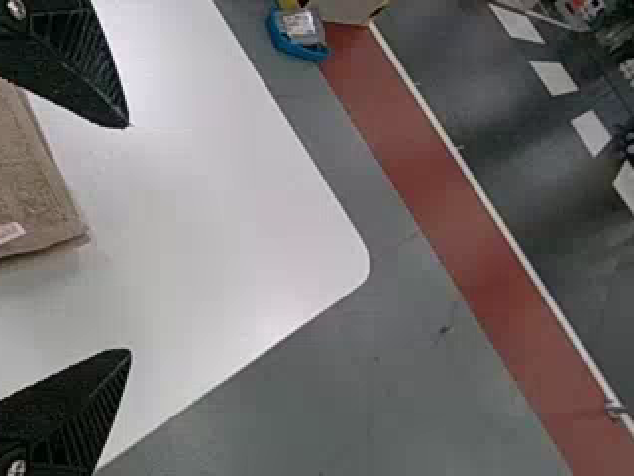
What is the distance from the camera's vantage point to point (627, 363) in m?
3.011

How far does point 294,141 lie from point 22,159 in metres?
0.269

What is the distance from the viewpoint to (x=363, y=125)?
225.1 centimetres

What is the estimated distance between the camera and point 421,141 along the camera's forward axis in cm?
258.9

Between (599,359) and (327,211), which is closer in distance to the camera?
(327,211)

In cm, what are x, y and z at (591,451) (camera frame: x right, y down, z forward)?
(137.9, 107.3, 220.1)

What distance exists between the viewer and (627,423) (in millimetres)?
2572

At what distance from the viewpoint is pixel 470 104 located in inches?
135.82

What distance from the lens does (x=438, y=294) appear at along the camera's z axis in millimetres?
1975

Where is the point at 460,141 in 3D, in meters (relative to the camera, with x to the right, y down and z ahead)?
(0.981, -0.659, 2.974)

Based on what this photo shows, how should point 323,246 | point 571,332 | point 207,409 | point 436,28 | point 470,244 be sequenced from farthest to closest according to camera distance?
1. point 436,28
2. point 571,332
3. point 470,244
4. point 207,409
5. point 323,246

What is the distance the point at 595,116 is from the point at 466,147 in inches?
207.35

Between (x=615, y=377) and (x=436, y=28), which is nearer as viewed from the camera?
(x=615, y=377)

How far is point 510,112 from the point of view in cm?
405.9

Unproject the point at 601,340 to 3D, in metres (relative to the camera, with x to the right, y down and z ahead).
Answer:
(1.900, 0.683, 2.927)

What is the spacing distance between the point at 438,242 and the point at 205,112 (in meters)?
1.913

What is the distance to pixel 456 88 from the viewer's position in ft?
11.253

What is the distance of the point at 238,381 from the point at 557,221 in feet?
10.410

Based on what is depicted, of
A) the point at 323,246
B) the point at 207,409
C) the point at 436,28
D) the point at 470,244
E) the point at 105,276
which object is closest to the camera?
the point at 105,276

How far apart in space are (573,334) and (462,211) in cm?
107.4

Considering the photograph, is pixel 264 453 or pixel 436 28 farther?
pixel 436 28

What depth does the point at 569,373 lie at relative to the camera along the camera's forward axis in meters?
2.431

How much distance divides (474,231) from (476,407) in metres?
1.050
